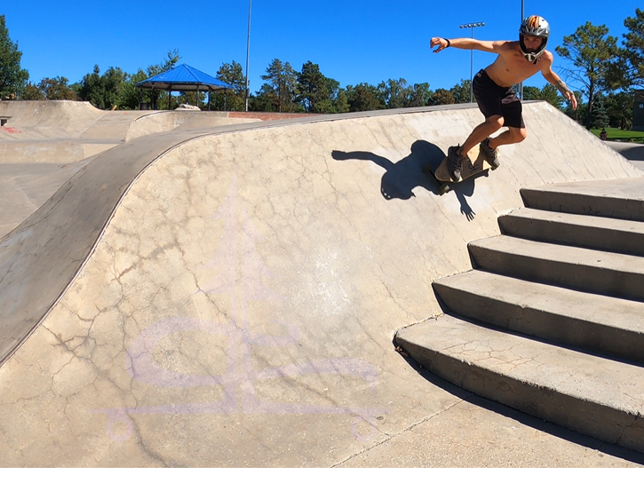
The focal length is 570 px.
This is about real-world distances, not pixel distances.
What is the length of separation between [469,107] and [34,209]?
522 cm

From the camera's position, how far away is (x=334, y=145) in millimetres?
4030

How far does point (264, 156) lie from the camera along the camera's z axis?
12.0 ft

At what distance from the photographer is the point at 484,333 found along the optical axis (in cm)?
328

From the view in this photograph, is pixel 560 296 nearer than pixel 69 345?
No

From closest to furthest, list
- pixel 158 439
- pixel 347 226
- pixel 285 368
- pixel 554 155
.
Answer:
pixel 158 439
pixel 285 368
pixel 347 226
pixel 554 155

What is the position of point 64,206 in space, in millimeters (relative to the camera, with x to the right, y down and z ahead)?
(-1703, -232, 3825)

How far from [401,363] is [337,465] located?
0.92 metres

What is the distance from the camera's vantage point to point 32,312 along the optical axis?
272cm

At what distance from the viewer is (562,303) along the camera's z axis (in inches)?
127

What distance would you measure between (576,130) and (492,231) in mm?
2632

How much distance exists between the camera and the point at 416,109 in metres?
5.05

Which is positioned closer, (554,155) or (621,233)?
(621,233)

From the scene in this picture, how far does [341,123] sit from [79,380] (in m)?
2.55

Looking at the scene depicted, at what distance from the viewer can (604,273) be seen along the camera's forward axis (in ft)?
11.0

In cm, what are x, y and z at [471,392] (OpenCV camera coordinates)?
(77, 78, 293)

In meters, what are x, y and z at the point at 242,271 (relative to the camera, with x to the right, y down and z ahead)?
(-0.43, 0.16, 3.13)

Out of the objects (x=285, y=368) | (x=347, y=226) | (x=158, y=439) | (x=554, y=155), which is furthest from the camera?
(x=554, y=155)

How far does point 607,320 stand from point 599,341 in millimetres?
121

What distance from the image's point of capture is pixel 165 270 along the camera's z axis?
2.97 m

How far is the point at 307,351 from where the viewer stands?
298cm

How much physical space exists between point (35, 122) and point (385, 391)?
26356mm
